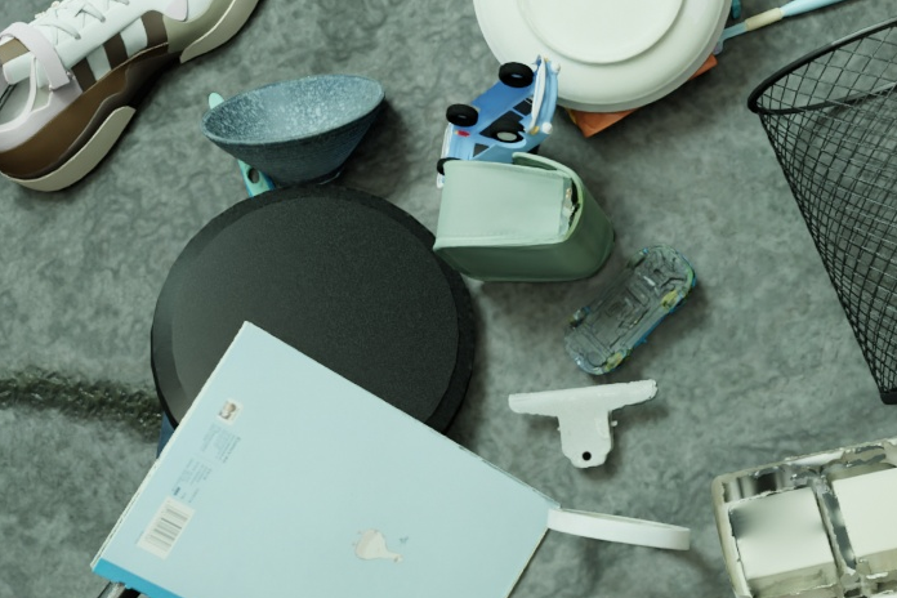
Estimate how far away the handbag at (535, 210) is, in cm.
81.3
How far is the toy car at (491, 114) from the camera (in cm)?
82.9
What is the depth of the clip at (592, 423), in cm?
81.2
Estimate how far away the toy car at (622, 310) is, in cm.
82.8
